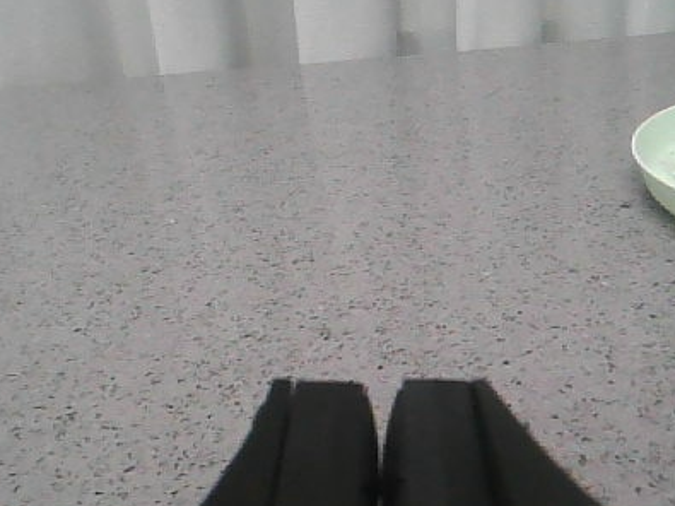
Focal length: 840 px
> What's the camera's distance to the point at (156,337)? Use cm. Number only.
30.9
> Camera-wise, the point at (316,24) or the point at (93,170), which is closer?
point at (93,170)
> Length of the straight line joining the point at (144,53) and the point at (316,24)? Use cm. Number only.
17.1
> Distance, the point at (93,170) to the point at (31,354)? Use cm. Number only.
21.0
> How far is the point at (31,354) from where the picture was taken? Use cm. Number only.
31.0
> I'd like to know the distance between the point at (156,337) and the point at (142,279). Use cm. Number only.
5.2
> Is the point at (142,279) located more distant from the camera compared to the point at (375,64)?
nope
> Is the separation between the point at (144,53) and the camera under 200 centimetres?
yep
